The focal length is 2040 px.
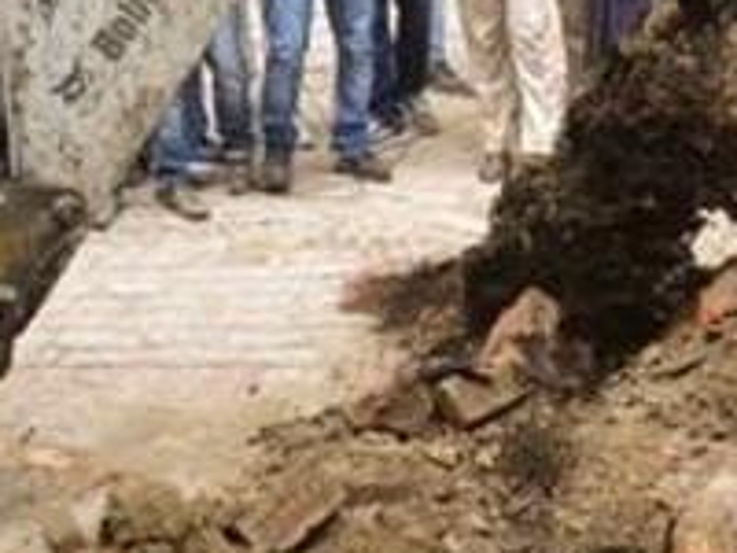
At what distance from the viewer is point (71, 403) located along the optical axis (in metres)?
6.65

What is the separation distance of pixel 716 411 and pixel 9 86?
7.27 ft

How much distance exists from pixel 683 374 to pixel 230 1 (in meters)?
1.83

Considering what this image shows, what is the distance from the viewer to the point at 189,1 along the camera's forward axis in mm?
5142

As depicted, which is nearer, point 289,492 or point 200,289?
point 289,492

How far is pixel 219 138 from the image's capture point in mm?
8985

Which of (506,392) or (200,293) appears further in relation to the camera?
(200,293)

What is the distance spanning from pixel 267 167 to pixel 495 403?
3086 millimetres

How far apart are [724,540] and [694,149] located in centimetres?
144

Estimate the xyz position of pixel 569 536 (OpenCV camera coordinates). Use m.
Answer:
(0.51, 0.65, 5.17)

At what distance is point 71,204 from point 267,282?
2.41m

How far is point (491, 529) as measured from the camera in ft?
17.1

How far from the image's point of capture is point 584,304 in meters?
6.35

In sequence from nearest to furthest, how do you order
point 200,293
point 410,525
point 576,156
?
point 410,525 → point 576,156 → point 200,293

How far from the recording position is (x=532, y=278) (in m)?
6.43

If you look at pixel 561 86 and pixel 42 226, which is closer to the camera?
pixel 42 226

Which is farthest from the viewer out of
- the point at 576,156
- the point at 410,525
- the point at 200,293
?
the point at 200,293

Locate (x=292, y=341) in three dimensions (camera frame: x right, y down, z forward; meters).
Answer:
(-0.25, 0.22, 7.02)

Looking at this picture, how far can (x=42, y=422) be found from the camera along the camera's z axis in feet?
21.4

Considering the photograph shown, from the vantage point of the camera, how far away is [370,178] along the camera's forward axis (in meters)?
8.88

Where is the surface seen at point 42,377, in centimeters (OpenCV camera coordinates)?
(-106, 33, 688)

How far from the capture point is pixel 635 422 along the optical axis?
19.3 feet

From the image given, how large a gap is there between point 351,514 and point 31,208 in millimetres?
1121
